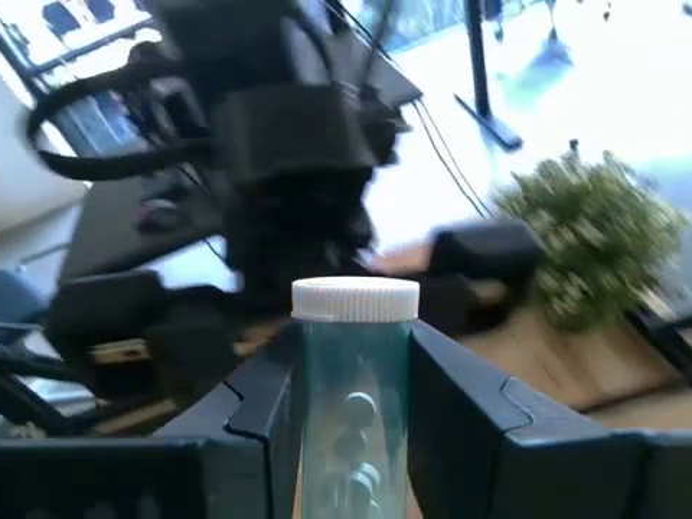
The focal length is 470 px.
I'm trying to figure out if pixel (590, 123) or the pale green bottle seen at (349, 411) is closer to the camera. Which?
Comparing pixel (590, 123) and the pale green bottle seen at (349, 411), the smaller distance from the camera belongs to the pale green bottle seen at (349, 411).
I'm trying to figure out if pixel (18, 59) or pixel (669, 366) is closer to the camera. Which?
Comparing pixel (18, 59) and pixel (669, 366), the smaller distance from the camera belongs to pixel (669, 366).
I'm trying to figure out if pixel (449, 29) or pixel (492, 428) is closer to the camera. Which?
Comparing pixel (449, 29) and pixel (492, 428), the smaller distance from the camera belongs to pixel (492, 428).
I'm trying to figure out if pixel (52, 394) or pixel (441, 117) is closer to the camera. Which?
Comparing pixel (52, 394) and pixel (441, 117), the smaller distance from the camera belongs to pixel (52, 394).
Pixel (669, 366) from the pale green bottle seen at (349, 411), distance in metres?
Pixel (669, 366) and the pale green bottle seen at (349, 411) sit about 0.51 m from each other.
